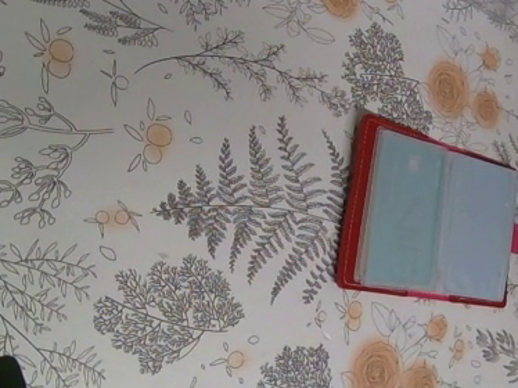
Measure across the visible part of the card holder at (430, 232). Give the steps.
Actual size ≈ 10.2 cm
Edges: (456, 301), (477, 153)
Size in the image = √((477 − 456)² + (301 − 153)²) = 149 px
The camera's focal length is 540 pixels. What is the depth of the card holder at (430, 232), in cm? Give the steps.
Distance from the camera = focal length × actual size / size in the image = 540 × 10.2 / 149 = 37.0 cm
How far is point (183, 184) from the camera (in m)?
0.269
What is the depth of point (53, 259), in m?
0.236
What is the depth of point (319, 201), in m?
0.312
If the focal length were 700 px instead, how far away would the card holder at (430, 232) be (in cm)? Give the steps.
Distance from the camera = focal length × actual size / size in the image = 700 × 10.2 / 149 = 47.9 cm
